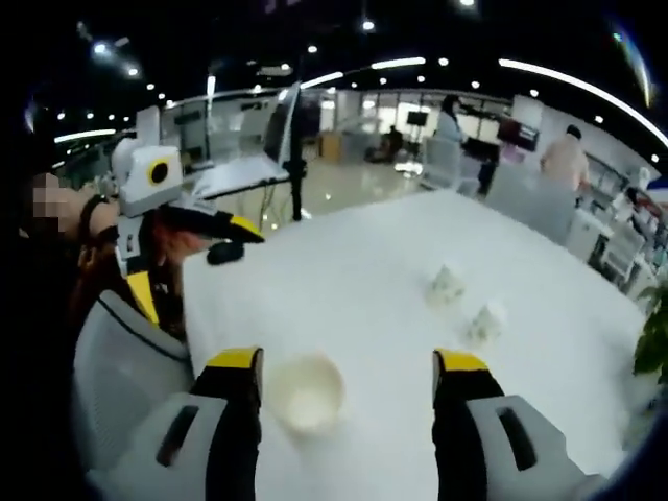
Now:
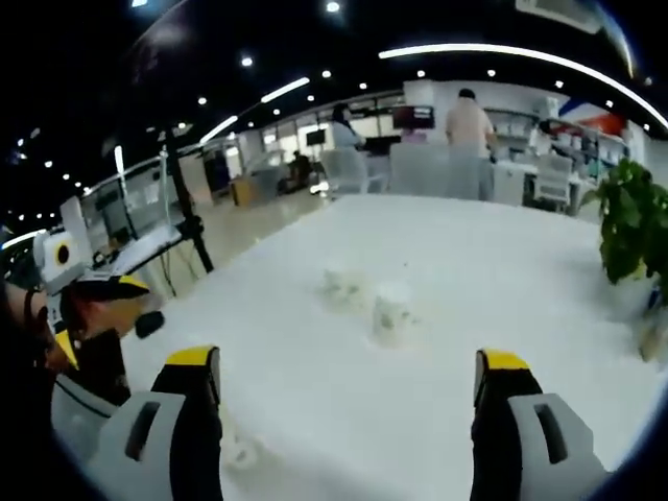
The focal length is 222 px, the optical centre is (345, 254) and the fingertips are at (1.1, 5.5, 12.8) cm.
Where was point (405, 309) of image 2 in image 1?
[501, 329]
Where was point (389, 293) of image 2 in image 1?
[493, 310]
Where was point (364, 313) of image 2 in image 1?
[458, 317]
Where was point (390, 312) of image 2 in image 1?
[488, 327]
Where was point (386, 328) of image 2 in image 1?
[479, 338]
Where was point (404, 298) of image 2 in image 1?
[502, 319]
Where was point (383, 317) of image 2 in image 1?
[480, 329]
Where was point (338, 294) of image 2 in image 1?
[444, 293]
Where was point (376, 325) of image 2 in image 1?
[471, 332]
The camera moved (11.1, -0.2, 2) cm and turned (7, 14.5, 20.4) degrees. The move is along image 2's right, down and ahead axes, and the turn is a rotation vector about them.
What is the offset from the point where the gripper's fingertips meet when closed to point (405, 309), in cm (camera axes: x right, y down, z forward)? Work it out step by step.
In image 1: (501, 329)
Lens distortion: too large to triangulate
Depth ~ 26.6 cm
Right of the camera ~ 7.5 cm
Down from the camera ~ 6.9 cm
Offset = (right, down, depth) - fingertips = (7.5, 6.9, 26.6) - (1.1, 5.5, 12.8) = (6.4, 1.4, 13.8) cm
Between the fingers? no
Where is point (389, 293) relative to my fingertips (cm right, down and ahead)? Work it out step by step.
In image 1: (493, 310)
Lens distortion: too large to triangulate
Depth ~ 27.8 cm
Right of the camera ~ 5.7 cm
Down from the camera ~ 5.0 cm
Offset = (right, down, depth) - fingertips = (5.7, 5.0, 27.8) - (1.1, 5.5, 12.8) = (4.6, -0.5, 15.0) cm
Between the fingers? no
